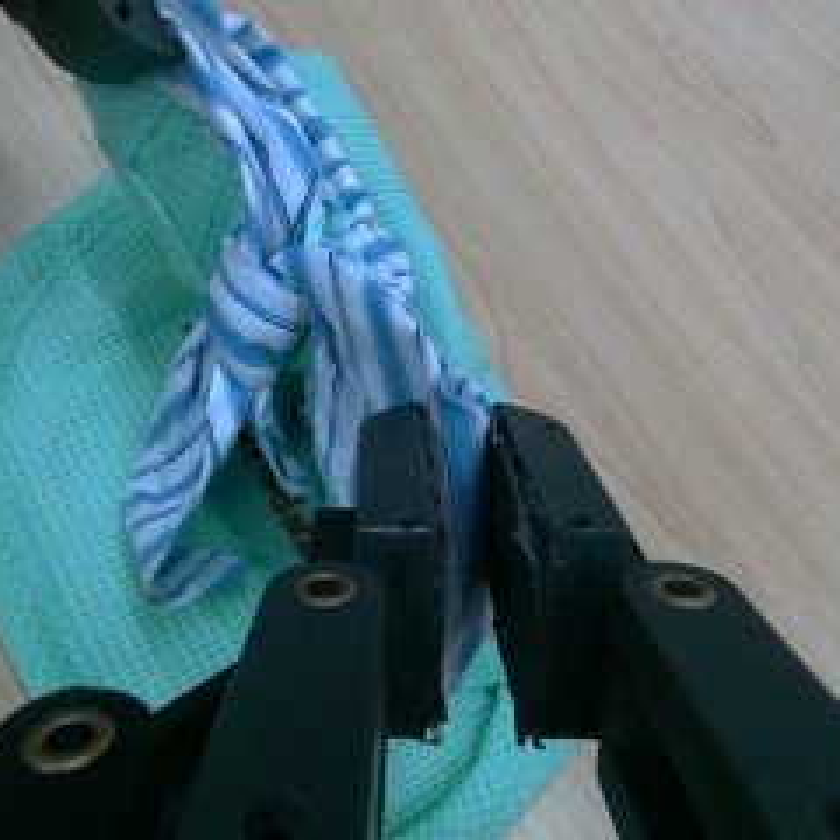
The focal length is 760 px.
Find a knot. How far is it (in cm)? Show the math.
Location: (253, 313)
Edge pixels: (214, 280), (288, 355)
Size in pixels = sqrt((288 - 214)^2 + (355 - 280)^2) = 105 px
Real size: about 1.5 cm
Distance from the camera = focal length * real size / size in pixels = 760 * 1.5 / 105 = 10.9 cm
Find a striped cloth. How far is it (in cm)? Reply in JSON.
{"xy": [313, 281], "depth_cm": 10.1}
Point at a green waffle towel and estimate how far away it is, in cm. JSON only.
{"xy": [85, 306], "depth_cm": 18.6}
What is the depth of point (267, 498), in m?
0.169
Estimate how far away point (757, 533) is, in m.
0.204
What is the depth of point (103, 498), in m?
0.167
